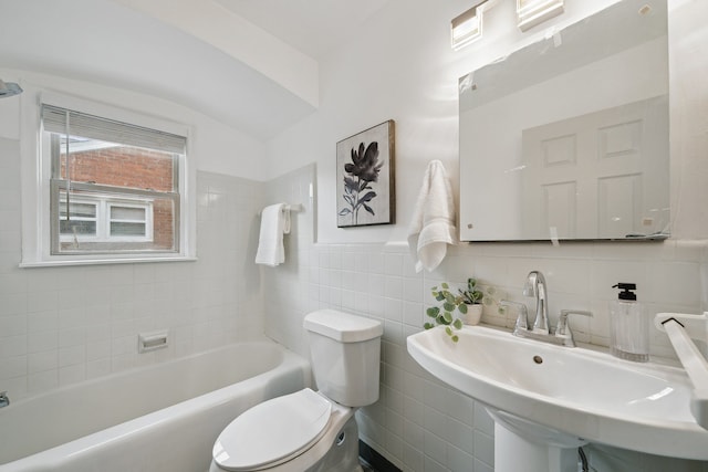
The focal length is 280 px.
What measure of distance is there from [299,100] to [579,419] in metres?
1.93

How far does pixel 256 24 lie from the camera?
158 cm

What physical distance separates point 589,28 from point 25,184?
2.62 metres

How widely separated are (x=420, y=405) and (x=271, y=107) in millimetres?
1987

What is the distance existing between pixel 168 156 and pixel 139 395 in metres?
1.65

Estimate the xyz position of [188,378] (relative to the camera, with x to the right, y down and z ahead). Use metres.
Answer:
(-1.17, 1.01, 1.99)

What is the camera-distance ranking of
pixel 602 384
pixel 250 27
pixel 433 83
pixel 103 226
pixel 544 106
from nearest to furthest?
pixel 602 384 < pixel 544 106 < pixel 433 83 < pixel 250 27 < pixel 103 226

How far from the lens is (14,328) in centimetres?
149

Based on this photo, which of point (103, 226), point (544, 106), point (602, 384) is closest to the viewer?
point (602, 384)

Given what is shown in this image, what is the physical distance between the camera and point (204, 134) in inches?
85.2

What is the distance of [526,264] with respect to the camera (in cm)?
98

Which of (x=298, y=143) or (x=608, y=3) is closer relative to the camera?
(x=608, y=3)

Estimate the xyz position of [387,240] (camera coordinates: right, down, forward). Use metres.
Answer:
(0.17, 0.02, 1.44)

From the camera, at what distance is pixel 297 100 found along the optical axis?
5.95 feet

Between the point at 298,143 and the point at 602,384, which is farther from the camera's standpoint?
the point at 298,143

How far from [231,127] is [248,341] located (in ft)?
5.78

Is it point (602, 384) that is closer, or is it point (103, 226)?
point (602, 384)

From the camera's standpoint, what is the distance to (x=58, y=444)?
1.49m

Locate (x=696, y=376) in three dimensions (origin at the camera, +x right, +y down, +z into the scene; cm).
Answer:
(53, 22, 44)

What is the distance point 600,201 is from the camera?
0.82m

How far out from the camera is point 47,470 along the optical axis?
38.2 inches

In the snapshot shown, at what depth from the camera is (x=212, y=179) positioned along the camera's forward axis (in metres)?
2.20

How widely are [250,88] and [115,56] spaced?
0.68 m
